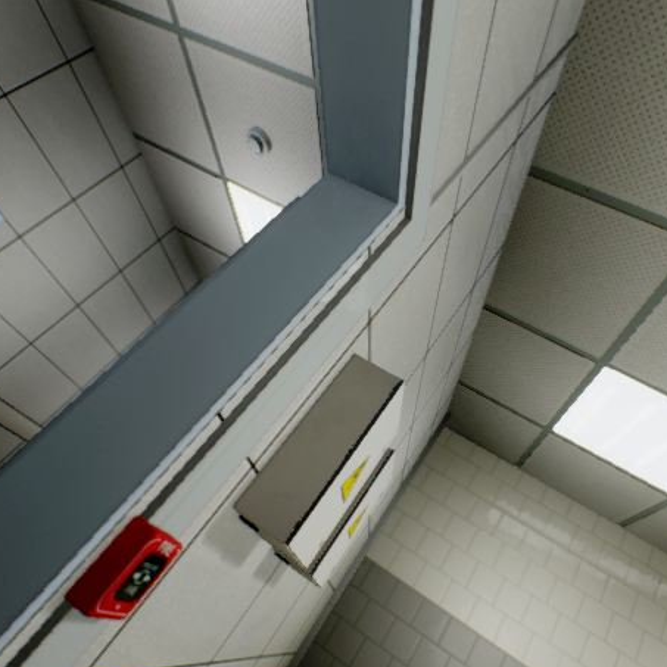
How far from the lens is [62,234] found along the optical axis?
4.09m

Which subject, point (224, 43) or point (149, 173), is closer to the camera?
point (224, 43)

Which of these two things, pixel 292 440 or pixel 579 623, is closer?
pixel 292 440

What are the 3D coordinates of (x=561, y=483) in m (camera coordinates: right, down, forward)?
(2.05, 1.35, 3.94)

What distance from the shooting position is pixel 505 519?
3972mm

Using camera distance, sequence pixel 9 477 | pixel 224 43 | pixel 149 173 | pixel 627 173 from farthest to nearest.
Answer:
pixel 149 173 → pixel 224 43 → pixel 627 173 → pixel 9 477

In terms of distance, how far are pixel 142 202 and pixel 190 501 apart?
4.22 m

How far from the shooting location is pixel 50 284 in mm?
4193

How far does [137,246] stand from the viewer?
15.6 ft

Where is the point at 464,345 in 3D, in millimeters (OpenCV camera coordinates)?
(900, 89, 3136)

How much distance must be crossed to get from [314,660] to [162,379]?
11.8 feet

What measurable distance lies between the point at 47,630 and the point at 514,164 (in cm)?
198

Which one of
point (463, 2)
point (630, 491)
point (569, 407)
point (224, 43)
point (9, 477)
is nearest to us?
point (9, 477)

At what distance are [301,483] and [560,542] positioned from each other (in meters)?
3.72

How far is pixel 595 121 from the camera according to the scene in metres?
1.86

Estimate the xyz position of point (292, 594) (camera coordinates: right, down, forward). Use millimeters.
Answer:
(-191, 1241, 2163)

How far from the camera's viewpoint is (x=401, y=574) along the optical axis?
149 inches

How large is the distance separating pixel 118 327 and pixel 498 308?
12.4ft

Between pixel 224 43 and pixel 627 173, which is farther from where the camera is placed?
pixel 224 43

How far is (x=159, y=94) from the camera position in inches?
141

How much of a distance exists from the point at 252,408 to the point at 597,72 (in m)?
1.80

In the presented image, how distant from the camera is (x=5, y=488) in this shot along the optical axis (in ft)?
2.54

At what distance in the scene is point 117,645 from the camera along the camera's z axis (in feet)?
3.06
